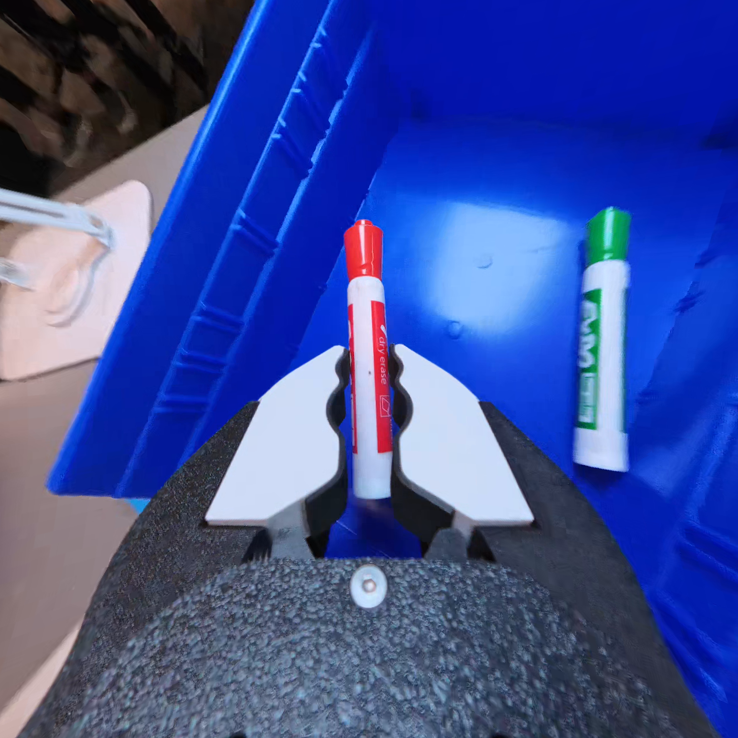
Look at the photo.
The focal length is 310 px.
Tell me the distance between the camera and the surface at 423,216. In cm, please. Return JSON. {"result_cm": 19.4}
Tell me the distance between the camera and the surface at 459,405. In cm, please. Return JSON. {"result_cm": 9.3}
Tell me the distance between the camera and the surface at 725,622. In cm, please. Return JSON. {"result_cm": 7.6}
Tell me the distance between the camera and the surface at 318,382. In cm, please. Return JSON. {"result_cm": 10.3}
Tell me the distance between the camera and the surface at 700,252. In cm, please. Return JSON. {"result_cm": 14.4}
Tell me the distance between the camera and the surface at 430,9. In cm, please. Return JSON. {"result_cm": 14.8}
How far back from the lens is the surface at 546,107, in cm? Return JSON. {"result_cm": 16.8}
